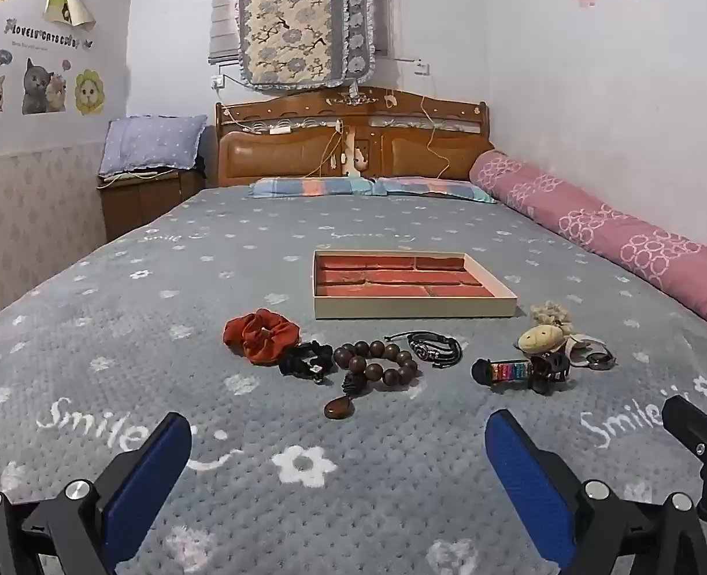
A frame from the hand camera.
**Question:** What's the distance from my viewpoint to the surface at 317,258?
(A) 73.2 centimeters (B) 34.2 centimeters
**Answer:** A

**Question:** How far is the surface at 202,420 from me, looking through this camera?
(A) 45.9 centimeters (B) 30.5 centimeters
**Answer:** B

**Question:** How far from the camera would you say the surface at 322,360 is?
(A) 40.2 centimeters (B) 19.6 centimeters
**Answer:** A

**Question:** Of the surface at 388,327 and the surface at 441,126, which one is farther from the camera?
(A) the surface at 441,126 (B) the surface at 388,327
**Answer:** A

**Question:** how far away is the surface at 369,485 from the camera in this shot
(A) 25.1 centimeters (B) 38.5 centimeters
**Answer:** A

